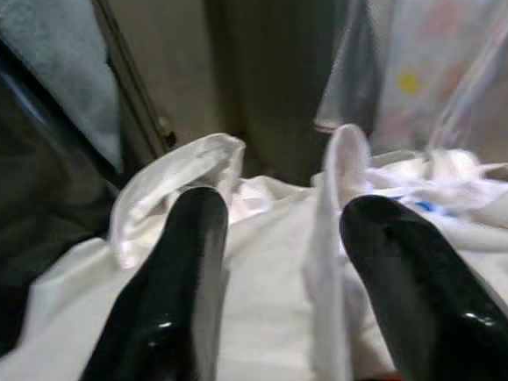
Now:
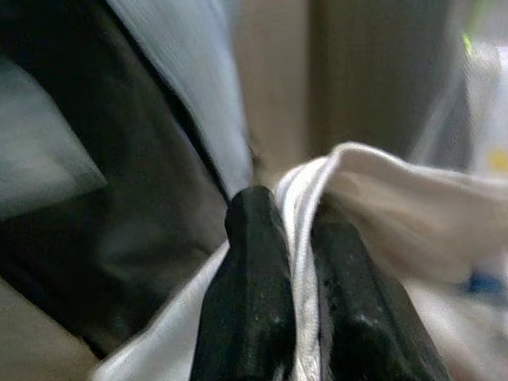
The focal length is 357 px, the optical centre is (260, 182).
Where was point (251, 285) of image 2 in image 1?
on the gripper
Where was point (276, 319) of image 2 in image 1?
on the gripper
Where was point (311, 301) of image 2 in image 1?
moved
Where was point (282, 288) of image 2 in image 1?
on the gripper
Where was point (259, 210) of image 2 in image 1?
on the gripper
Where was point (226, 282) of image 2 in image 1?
on the gripper
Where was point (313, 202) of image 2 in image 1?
moved
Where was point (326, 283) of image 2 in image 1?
on the gripper
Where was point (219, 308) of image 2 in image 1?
on the gripper
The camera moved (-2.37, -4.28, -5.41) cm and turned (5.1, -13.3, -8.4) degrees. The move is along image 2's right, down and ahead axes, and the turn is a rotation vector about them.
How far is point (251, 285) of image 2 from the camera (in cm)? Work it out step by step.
Match in image 1: it moves with the camera, so can't triangulate
Estimated depth ~ 6.1 cm
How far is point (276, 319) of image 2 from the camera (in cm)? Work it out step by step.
Match in image 1: it moves with the camera, so can't triangulate
Estimated depth ~ 5.8 cm
